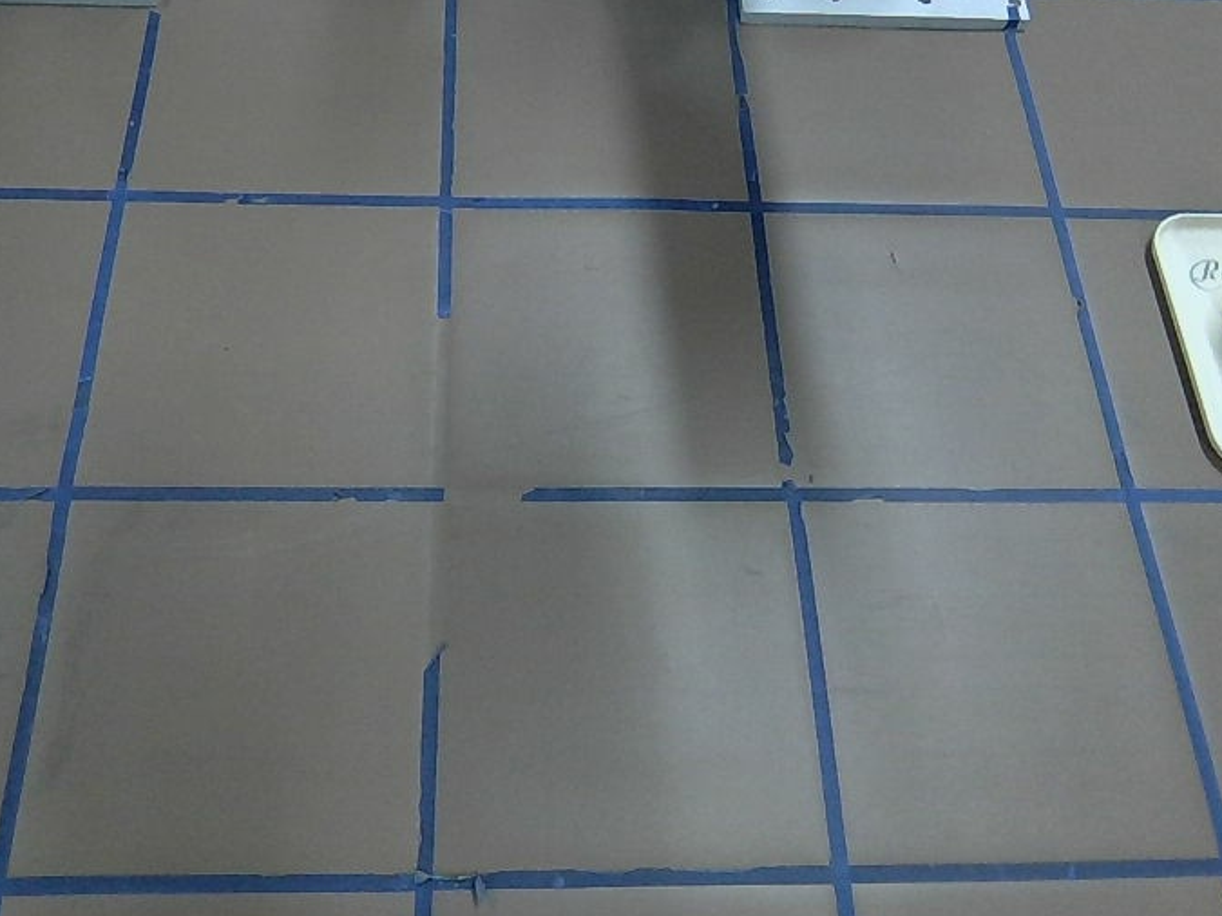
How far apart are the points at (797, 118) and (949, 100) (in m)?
0.129
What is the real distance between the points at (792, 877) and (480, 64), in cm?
64.1
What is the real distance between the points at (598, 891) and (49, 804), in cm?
32.6
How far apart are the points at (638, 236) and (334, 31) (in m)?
0.313
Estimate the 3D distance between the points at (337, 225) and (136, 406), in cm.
19.9
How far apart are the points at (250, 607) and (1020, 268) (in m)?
0.614
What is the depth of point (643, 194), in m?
0.983
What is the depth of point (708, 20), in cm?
107.7
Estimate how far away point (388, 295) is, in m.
0.925
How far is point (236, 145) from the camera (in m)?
0.987
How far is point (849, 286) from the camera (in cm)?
94.8
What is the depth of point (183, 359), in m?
0.894
